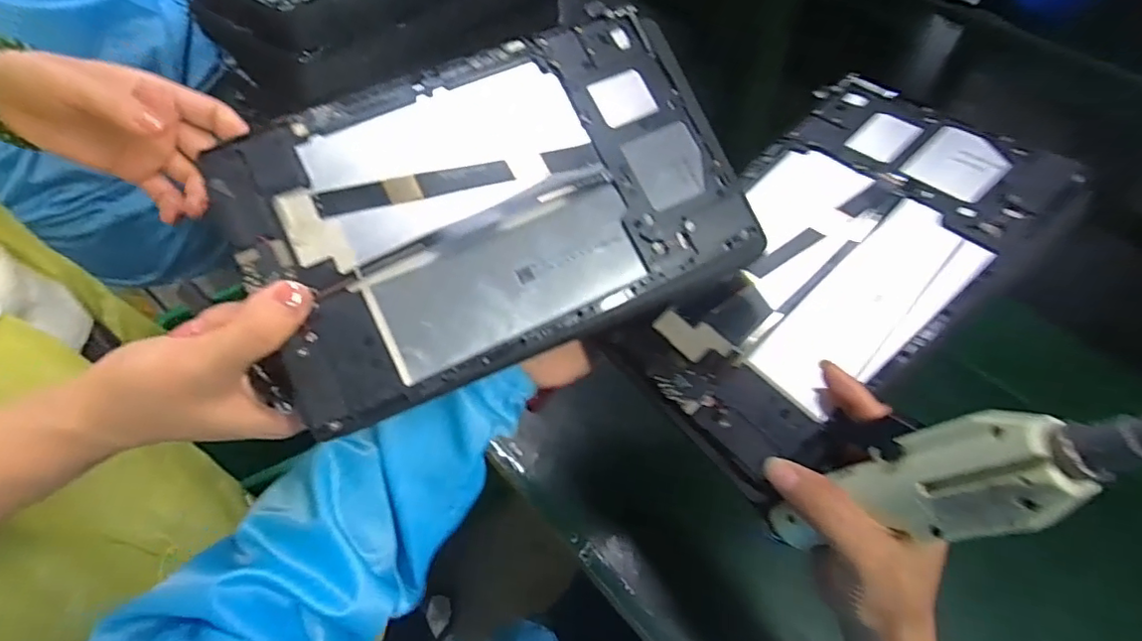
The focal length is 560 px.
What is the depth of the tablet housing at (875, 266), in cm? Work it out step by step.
Edges: (741, 490), (1080, 163)
True size ~ 27.5 cm
Size in pixels = sqrt((1080 - 741)**2 + (490 - 163)**2) = 471 px
Depth = focal length * true size / size in pixels = 560 * 27.5 / 471 = 32.7 cm
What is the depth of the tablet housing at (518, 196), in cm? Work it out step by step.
Edges: (250, 375), (736, 174)
True size ~ 26.5 cm
Size in pixels = sqrt((736 - 250)**2 + (375 - 174)**2) = 526 px
Depth = focal length * true size / size in pixels = 560 * 26.5 / 526 = 28.2 cm
